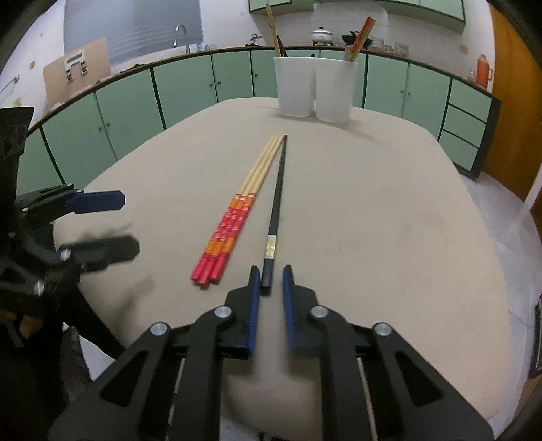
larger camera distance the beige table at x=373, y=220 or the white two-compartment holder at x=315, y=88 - The white two-compartment holder.
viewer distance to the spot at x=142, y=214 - 0.185 m.
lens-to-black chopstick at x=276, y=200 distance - 0.180 m.
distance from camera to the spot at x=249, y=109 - 0.427 m.
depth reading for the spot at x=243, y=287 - 0.097 m.
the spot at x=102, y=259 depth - 0.086 m.
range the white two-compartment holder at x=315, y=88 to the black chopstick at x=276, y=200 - 0.282 m.
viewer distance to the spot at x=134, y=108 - 1.051 m.
